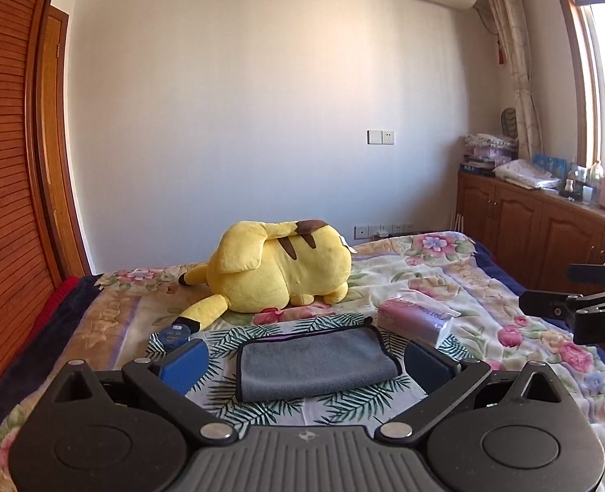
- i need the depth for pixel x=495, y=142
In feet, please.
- 4.9 feet
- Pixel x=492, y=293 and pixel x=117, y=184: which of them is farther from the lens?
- Pixel x=117, y=184
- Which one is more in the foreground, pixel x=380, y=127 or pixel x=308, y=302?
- Pixel x=308, y=302
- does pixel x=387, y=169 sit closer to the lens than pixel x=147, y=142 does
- No
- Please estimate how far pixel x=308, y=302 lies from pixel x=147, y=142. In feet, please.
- 4.5 feet
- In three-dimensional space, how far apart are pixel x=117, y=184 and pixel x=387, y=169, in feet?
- 5.3 feet
